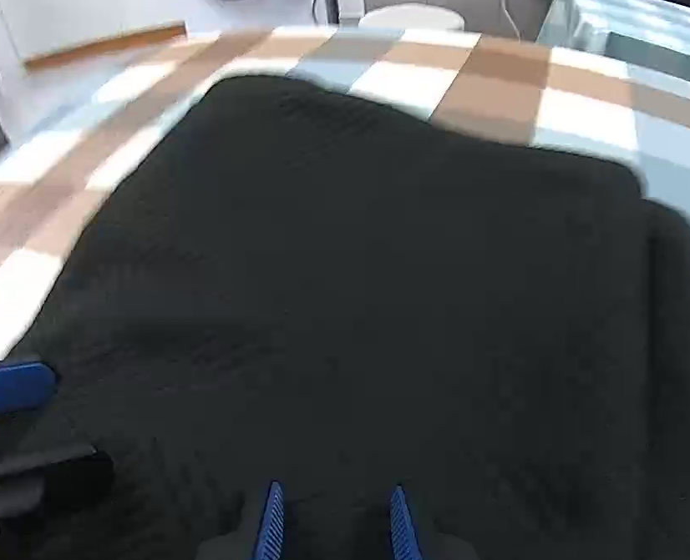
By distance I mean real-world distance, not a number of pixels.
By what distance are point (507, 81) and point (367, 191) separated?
21.1 cm

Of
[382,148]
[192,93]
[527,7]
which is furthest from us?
[527,7]

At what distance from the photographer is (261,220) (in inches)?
7.33

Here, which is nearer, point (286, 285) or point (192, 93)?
point (286, 285)

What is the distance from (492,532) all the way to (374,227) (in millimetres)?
109

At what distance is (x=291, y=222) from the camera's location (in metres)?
0.184

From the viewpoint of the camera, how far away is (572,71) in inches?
13.87

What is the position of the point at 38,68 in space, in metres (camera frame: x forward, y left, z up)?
(2.270, 1.630, 1.244)

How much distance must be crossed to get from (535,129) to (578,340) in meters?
0.186

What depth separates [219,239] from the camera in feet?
0.598

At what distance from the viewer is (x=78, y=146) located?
33.8 centimetres

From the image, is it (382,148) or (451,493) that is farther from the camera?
(382,148)

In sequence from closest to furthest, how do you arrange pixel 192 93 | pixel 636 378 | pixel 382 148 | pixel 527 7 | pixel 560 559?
pixel 560 559
pixel 636 378
pixel 382 148
pixel 192 93
pixel 527 7

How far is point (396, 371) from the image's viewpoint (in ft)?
0.468

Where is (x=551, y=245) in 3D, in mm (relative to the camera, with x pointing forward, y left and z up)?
(168, -72, 14)

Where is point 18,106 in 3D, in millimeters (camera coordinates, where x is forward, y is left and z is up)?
(2050, 1570, 938)

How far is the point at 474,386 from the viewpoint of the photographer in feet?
0.450

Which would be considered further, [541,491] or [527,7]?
[527,7]

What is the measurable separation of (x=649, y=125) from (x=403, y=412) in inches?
11.28

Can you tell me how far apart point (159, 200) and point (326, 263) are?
8.1 cm

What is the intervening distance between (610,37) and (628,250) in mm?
824

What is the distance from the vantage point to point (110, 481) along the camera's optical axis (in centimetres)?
12.3

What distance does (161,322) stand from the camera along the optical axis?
6.31 inches
